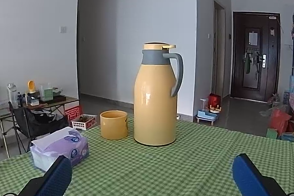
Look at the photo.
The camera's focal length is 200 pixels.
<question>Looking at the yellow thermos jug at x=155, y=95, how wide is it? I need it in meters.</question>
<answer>The yellow thermos jug at x=155, y=95: about 0.127 meters.</answer>
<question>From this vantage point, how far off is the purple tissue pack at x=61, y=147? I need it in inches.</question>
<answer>Roughly 17.6 inches.</answer>
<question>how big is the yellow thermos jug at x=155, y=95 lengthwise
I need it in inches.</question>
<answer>12.1 inches end to end.</answer>
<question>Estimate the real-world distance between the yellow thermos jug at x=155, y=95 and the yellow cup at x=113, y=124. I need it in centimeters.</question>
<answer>Straight line: 17.4 centimeters.</answer>
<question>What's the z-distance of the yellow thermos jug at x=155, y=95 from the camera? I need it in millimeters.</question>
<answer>About 565 millimeters from the camera.</answer>
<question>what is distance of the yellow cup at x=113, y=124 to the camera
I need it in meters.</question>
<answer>I'd say 0.630 meters.</answer>
